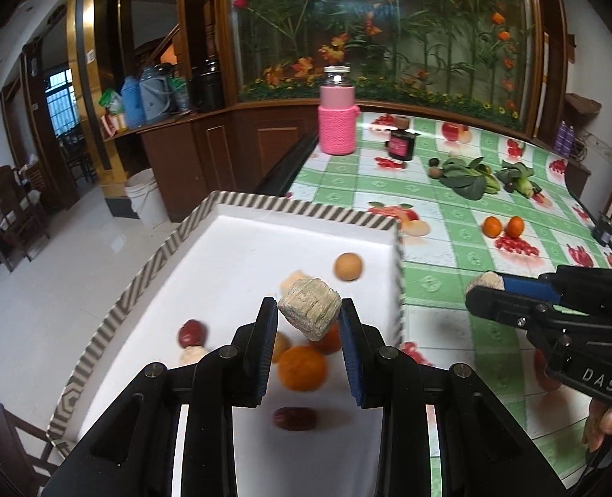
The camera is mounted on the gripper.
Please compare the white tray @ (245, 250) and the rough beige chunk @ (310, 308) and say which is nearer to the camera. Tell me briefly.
The rough beige chunk.
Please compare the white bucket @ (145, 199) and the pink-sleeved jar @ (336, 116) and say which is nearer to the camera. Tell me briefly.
The pink-sleeved jar.
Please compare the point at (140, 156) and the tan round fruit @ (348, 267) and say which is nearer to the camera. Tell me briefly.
The tan round fruit @ (348, 267).
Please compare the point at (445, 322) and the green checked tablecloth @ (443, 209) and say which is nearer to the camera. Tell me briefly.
The point at (445, 322).
